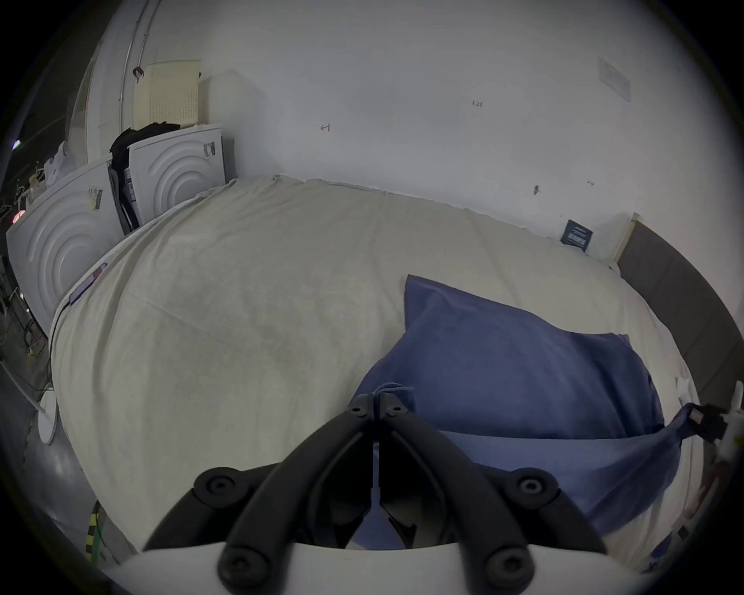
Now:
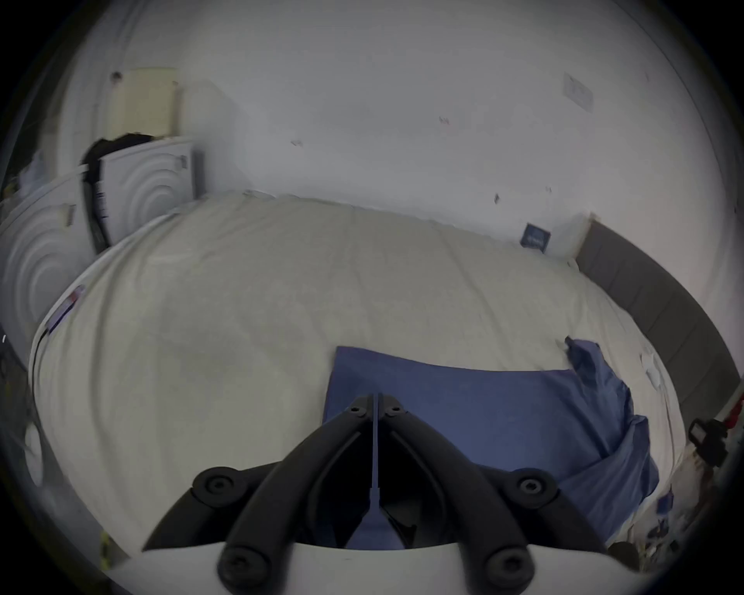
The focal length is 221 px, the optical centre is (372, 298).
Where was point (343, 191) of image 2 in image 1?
[374, 177]
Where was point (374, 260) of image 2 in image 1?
[397, 245]
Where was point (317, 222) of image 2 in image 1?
[342, 205]
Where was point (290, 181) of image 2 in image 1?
[320, 167]
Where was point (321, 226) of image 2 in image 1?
[345, 209]
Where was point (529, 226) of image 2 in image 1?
[570, 222]
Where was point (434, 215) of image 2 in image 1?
[470, 205]
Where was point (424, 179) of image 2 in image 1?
[458, 166]
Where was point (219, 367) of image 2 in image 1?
[213, 345]
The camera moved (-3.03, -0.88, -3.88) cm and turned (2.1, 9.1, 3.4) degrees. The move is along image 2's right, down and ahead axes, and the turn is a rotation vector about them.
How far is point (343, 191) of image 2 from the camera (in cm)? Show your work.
Match in image 1: (374, 177)
Lens distortion: too large to triangulate
Depth by eye ~ 94.4 cm
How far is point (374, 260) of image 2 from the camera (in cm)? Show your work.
Match in image 1: (397, 245)
Lens distortion: small
With the camera's turn undone = (397, 245) rotated by (-2.1, -9.1, -3.4) degrees = (359, 253)
Parallax in x = 359 - 374 = -15 px
Pixels from centre = 359 - 372 = -13 px
Depth = (focal length * move right - pixels from centre * move ahead) / parallax = (221 * (-3.03) - (-13) * (-3.88)) / (-15) = (-669.63 - 50.44) / (-15) = -720.07 / (-15) = 48.0 cm
